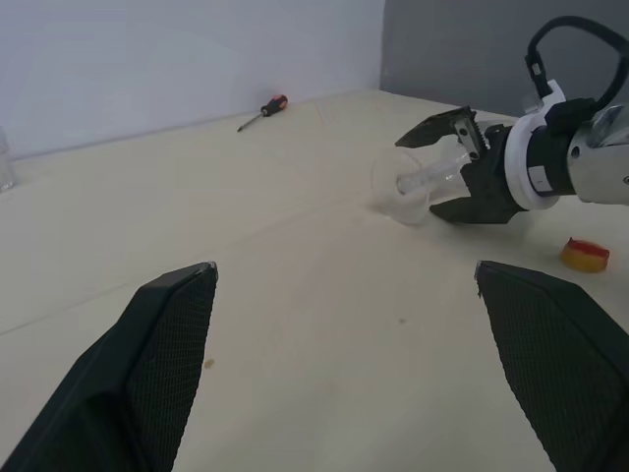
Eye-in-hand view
Q1. Would you say the spot at pixel (564, 179) or the yellow cap at (584, 256) is farther from the camera? Reply in plain English.
A1. The yellow cap at (584, 256), it's more distant.

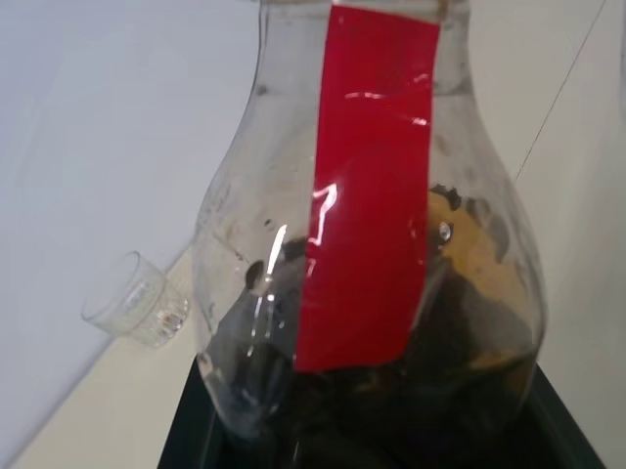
Q2. Would you say the spot at pixel (15, 344) or the spot at pixel (387, 301) is farther from the camera? Reply in plain English.
A2. The spot at pixel (15, 344), it's more distant.

